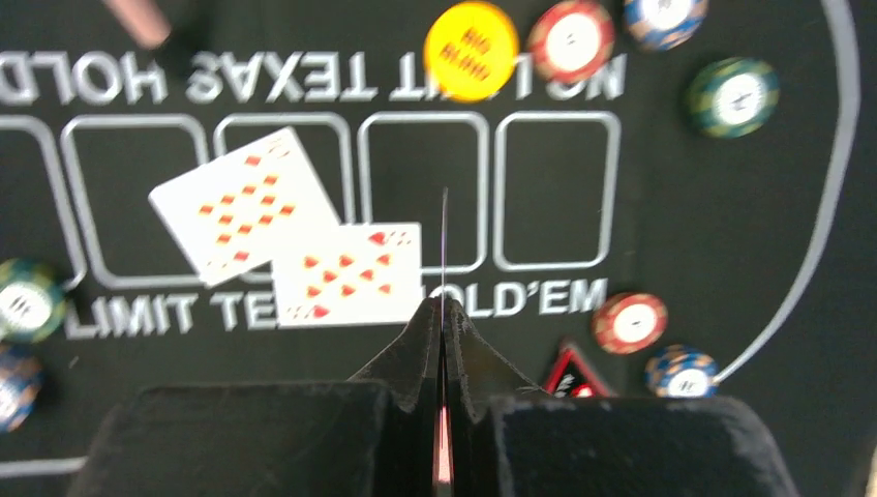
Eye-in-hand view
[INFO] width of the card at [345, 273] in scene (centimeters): 6.3
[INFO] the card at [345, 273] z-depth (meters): 0.274
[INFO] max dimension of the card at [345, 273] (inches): 3.5
